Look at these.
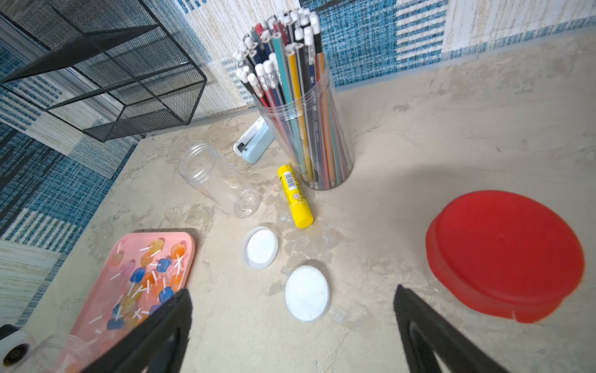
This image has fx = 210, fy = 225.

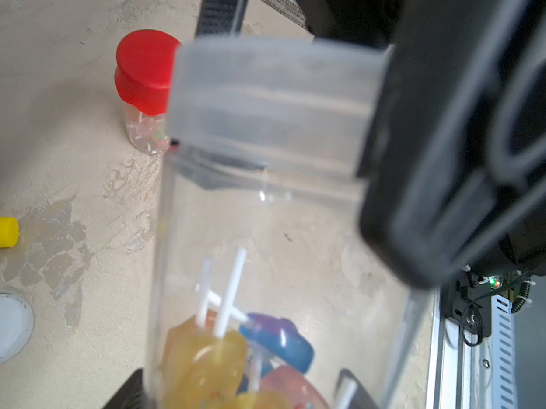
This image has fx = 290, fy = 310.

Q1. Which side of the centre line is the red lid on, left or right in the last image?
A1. Left

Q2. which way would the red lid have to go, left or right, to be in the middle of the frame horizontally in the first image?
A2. Left

